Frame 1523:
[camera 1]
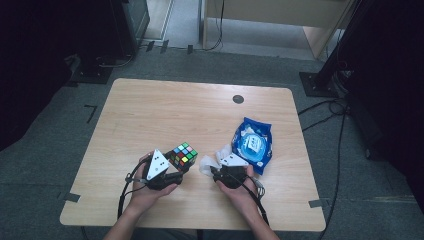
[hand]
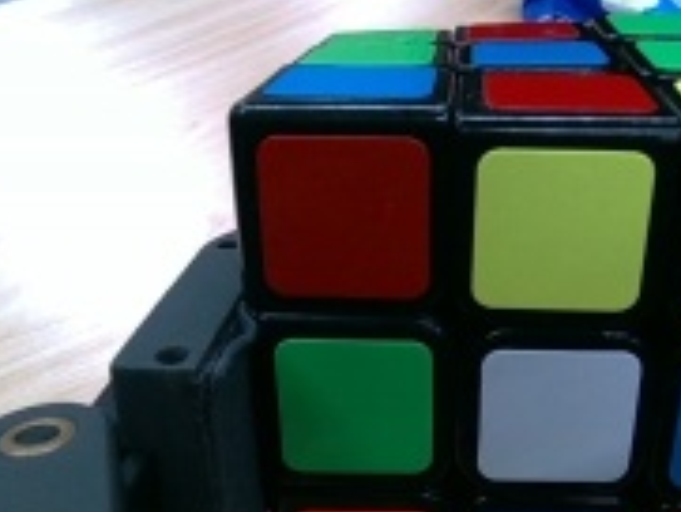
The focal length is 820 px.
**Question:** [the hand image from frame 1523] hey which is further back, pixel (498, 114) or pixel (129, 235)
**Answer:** pixel (129, 235)

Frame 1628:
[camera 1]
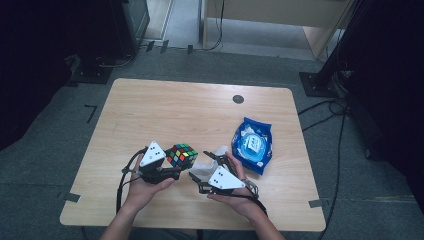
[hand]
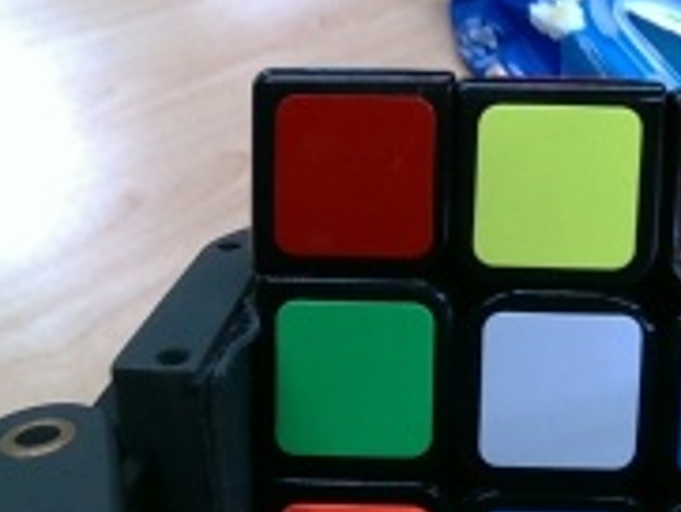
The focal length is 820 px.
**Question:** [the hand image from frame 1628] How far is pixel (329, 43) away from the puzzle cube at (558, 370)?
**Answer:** approximately 0.308 m

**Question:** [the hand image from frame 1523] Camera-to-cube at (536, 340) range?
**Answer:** approximately 0.076 m

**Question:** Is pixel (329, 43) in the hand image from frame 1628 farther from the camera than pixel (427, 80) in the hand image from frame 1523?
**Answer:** yes

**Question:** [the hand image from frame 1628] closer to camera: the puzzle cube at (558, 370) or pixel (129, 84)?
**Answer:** the puzzle cube at (558, 370)

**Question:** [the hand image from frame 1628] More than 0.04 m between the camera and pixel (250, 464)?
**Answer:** yes

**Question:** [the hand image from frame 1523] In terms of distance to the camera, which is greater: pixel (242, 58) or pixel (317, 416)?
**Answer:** pixel (242, 58)

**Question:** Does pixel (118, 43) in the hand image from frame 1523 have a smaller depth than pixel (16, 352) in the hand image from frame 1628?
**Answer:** no

